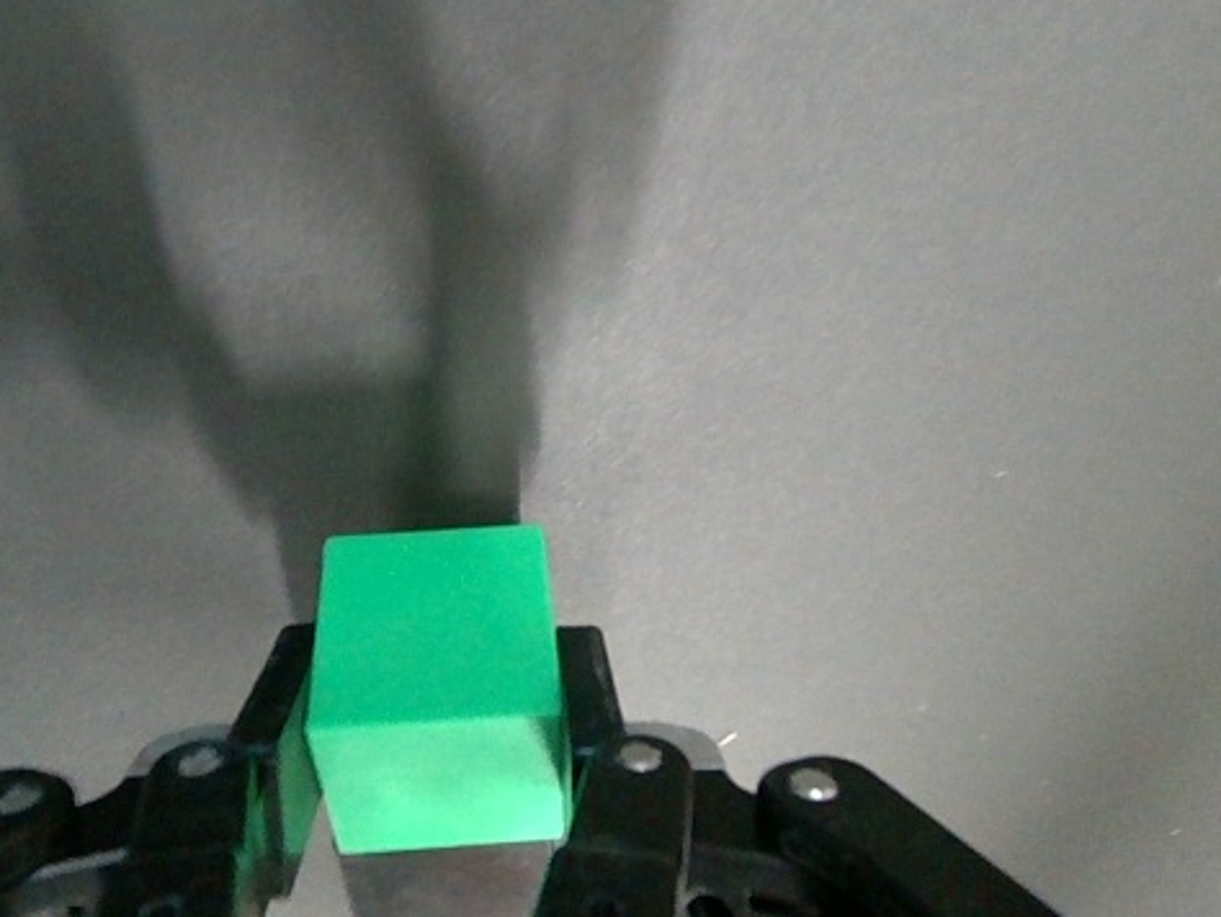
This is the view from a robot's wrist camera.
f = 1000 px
gripper opening for the green cube = 33 mm
sensor-to-green cube distance = 130 mm
